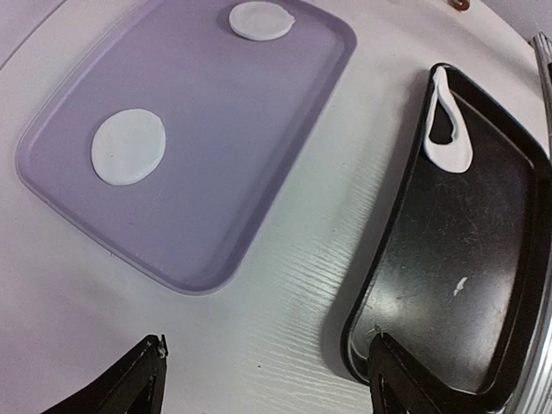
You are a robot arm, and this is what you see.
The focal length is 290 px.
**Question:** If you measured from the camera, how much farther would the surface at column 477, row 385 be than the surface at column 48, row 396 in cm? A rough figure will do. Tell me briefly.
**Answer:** Approximately 5 cm.

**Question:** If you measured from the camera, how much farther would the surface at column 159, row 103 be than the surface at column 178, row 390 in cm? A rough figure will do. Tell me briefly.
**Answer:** Approximately 5 cm.

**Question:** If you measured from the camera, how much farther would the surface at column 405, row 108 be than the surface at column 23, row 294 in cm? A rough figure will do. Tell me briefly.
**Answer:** Approximately 9 cm.

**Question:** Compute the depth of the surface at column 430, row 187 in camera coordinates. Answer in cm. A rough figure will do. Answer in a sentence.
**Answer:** It's roughly 25 cm from the lens.

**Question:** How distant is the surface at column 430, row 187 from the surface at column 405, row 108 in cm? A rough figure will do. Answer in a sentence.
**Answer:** The distance is about 9 cm.

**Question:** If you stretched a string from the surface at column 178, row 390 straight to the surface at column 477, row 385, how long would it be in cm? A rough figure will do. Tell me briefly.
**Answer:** About 29 cm.

